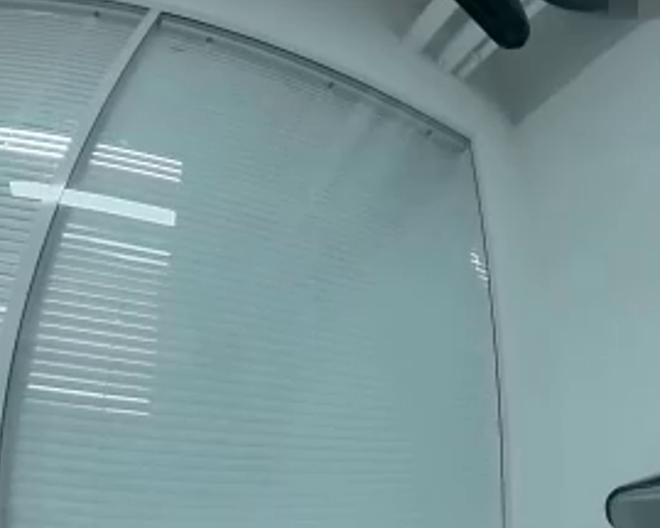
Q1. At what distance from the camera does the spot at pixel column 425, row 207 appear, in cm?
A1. approx. 113.4 cm

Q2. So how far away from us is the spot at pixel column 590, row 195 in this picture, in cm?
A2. approx. 109.1 cm

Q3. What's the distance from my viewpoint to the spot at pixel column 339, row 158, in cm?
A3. approx. 108.0 cm

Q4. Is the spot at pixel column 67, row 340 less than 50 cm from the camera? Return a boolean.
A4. false

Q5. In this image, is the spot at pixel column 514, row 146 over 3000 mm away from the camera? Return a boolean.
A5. false

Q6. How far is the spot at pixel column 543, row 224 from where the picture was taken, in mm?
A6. approx. 1216 mm

